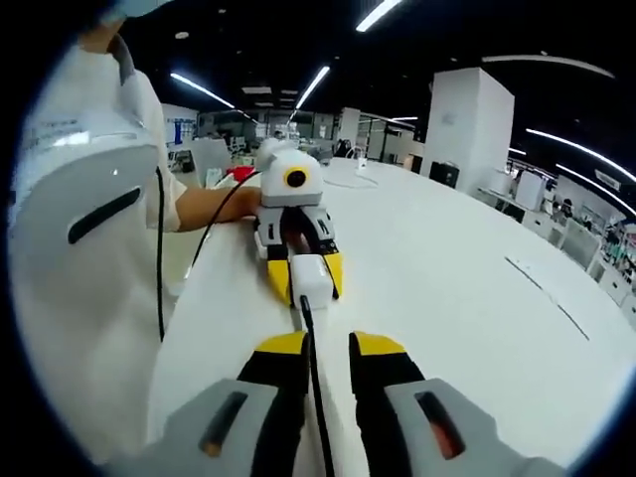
How far is pixel [321, 341] beyond pixel [313, 391] as seen from the camera (m)?
Answer:
0.044
distance from pixel [431, 146] to pixel [321, 341] (m)?
Answer:
3.586
Camera-to-pixel [392, 335] range (m)?
Answer:
0.178
Tell me: pixel [431, 335] or pixel [431, 146], which is nearer the camera?
Answer:
pixel [431, 335]
